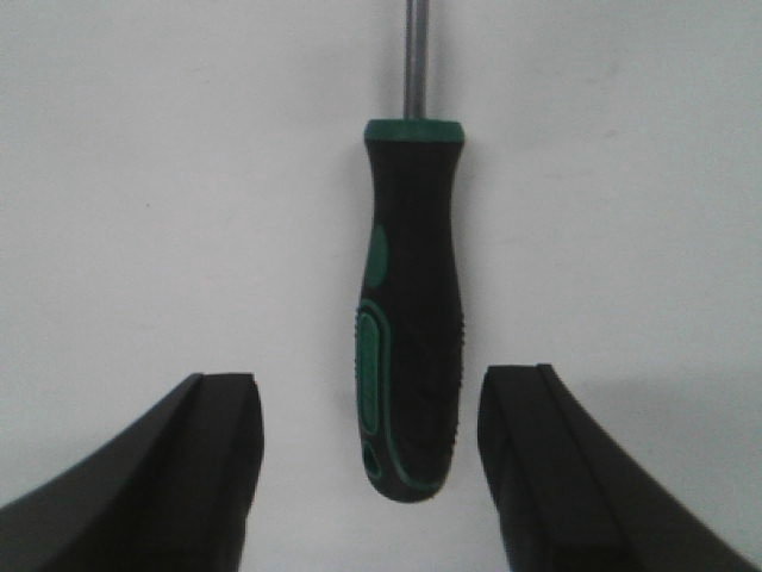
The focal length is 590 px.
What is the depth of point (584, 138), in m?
0.166
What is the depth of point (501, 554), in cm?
20.3
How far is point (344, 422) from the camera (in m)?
0.200
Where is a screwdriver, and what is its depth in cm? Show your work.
Position in the image: (408, 334)
Edge pixels: (368, 250), (452, 252)
Span in the image = √((452 − 368)² + (252 − 250)²) = 84 px
True span ≈ 2.3 cm
Depth = focal length × true span / span in the image = 590 × 2.3 / 84 = 16.2 cm
